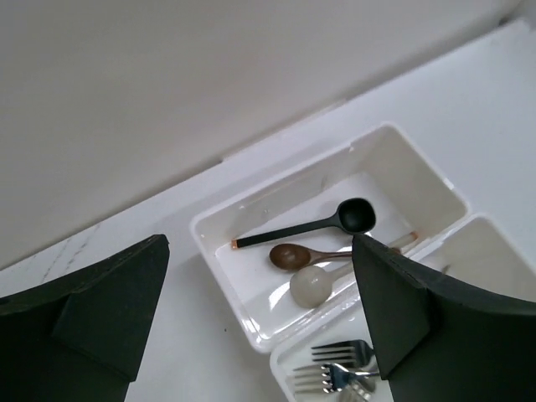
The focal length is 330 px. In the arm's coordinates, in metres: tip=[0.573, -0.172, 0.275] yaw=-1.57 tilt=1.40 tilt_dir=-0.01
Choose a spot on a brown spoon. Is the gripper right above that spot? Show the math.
Brown spoon: pixel (291, 255)
Spot straight below the gripper: (252, 327)
Gap right in the image ≈ 0.043 m
Gap up in the image ≈ 0.078 m
Image right, in the arm's axes = (cos(yaw), sin(yaw)) = (cos(-1.57), sin(-1.57)) = (0.001, -1.000)
Image up, in the arm's axes = (-sin(yaw), cos(yaw)) = (1.000, 0.001)
Move = gap right · image right + gap up · image up = 0.043 · (0.001, -1.000) + 0.078 · (1.000, 0.001) = (0.078, -0.043) m
Goal = tip + move = (0.573, -0.172) + (0.078, -0.043) = (0.651, -0.215) m
Distance to move = √(0.078² + (-0.043)²) = 0.089 m
Lined up (within 0.02 m)? 0.089 ≥ 0.02, so no
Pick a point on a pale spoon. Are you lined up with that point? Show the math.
Pale spoon: pixel (311, 286)
Spot straight below the gripper: (252, 327)
Gap right in the image ≈ 0.064 m
Gap up in the image ≈ 0.042 m
Image right, in the arm's axes = (cos(yaw), sin(yaw)) = (cos(-1.57), sin(-1.57)) = (0.001, -1.000)
Image up, in the arm's axes = (-sin(yaw), cos(yaw)) = (1.000, 0.001)
Move = gap right · image right + gap up · image up = 0.064 · (0.001, -1.000) + 0.042 · (1.000, 0.001) = (0.042, -0.064) m
Goal = tip + move = (0.573, -0.172) + (0.042, -0.064) = (0.615, -0.236) m
Distance to move = √(0.042² + (-0.064)²) = 0.077 m
Lined up (within 0.02 m)? 0.077 ≥ 0.02, so no
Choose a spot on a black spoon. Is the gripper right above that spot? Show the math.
Black spoon: pixel (356, 216)
Spot straight below the gripper: (252, 327)
Gap right in the image ≈ 0.125 m
Gap up in the image ≈ 0.127 m
Image right, in the arm's axes = (cos(yaw), sin(yaw)) = (cos(-1.57), sin(-1.57)) = (0.001, -1.000)
Image up, in the arm's axes = (-sin(yaw), cos(yaw)) = (1.000, 0.001)
Move = gap right · image right + gap up · image up = 0.125 · (0.001, -1.000) + 0.127 · (1.000, 0.001) = (0.127, -0.125) m
Goal = tip + move = (0.573, -0.172) + (0.127, -0.125) = (0.700, -0.297) m
Distance to move = √(0.127² + (-0.125)²) = 0.178 m
Lined up (within 0.02 m)? 0.178 ≥ 0.02, so no
